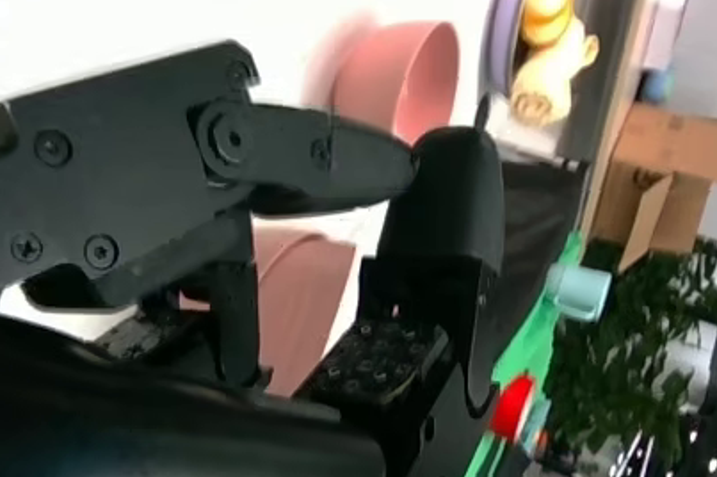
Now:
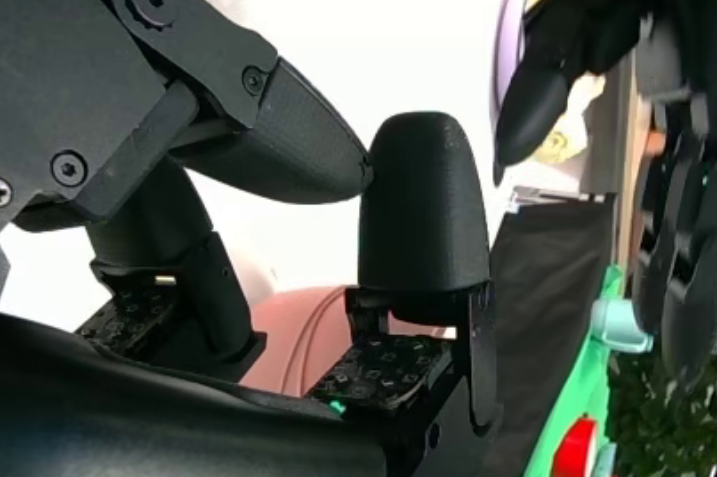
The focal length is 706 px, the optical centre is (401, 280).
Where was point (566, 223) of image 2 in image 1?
[537, 185]
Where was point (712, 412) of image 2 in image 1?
[646, 381]
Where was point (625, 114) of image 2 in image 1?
[612, 82]
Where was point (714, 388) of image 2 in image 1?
[652, 360]
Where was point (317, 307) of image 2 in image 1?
[286, 245]
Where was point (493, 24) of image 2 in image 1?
out of view
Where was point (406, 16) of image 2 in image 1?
out of view
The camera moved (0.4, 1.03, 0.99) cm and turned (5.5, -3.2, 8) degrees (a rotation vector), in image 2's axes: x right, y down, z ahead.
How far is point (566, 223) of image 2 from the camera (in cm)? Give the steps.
In image 1: (537, 185)
Lens distortion: small
Without the rotation = (537, 185) rotated by (-5.5, 3.2, -8) degrees = (567, 232)
Parallax in y = 232 − 223 = 9 px, too small to triangulate
Depth ≈ 107.4 cm
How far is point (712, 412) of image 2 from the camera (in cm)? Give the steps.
In image 1: (646, 381)
Lens distortion: small
Without the rotation = (646, 381) rotated by (-5.5, 3.2, -8) degrees = (713, 415)
Parallax in y = 415 − 412 = 3 px, too small to triangulate
Depth ≈ 352.4 cm
